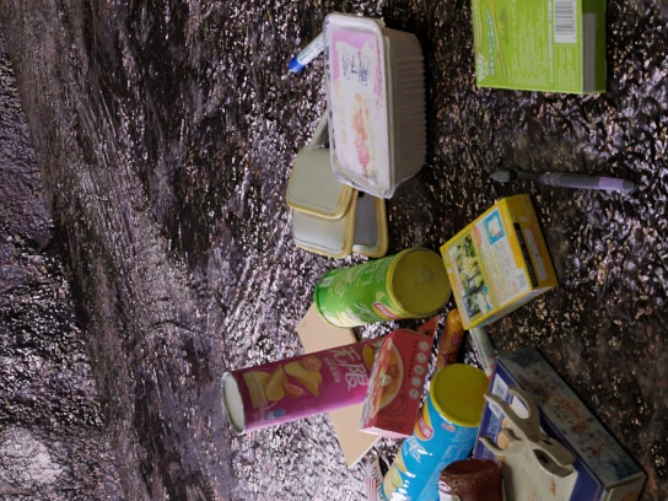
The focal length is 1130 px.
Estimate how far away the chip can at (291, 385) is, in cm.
123.1
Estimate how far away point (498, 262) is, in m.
1.022
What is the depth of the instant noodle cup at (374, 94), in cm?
114.2
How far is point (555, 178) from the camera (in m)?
0.933
